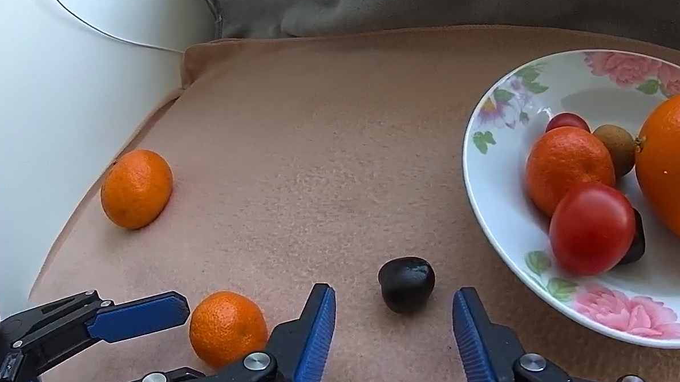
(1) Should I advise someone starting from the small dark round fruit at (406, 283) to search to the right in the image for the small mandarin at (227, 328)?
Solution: no
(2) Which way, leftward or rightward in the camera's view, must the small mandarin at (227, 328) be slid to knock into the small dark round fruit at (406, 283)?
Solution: rightward
